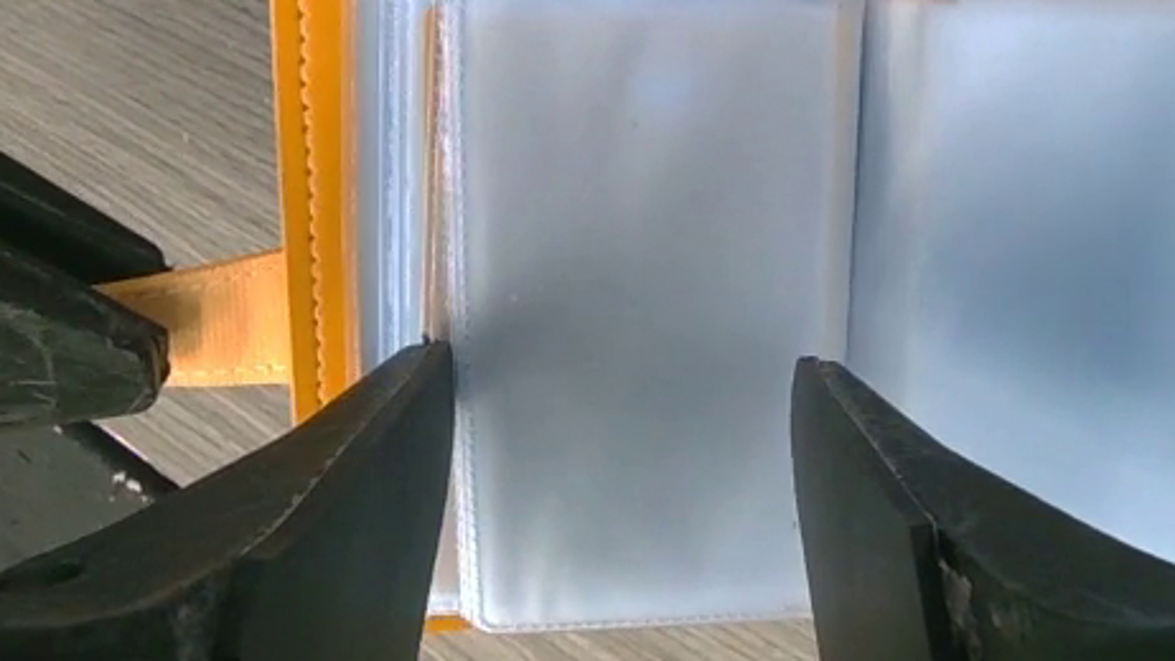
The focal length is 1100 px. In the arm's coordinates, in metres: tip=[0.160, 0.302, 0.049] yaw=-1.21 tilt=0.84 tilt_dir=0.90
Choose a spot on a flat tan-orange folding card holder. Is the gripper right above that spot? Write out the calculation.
Flat tan-orange folding card holder: pixel (873, 240)
Going straight down, the gripper lands at: (614, 381)
Offset right in the image ~ 0.029 m
Offset up in the image ~ 0.019 m
Image right, in the arm's axes = (cos(yaw), sin(yaw)) = (cos(-1.21), sin(-1.21)) = (0.353, -0.936)
Image up, in the arm's axes = (-sin(yaw), cos(yaw)) = (0.936, 0.353)
Move = offset right * image right + offset up * image up = 0.029 * (0.353, -0.936) + 0.019 * (0.936, 0.353) = (0.028, -0.020) m
Goal = tip + move = (0.160, 0.302) + (0.028, -0.020) = (0.188, 0.282) m
Distance to move = sqrt(0.028**2 + (-0.020)**2) = 0.034 m
Lined up (within 0.02 m)? 0.034 >= 0.02, so no
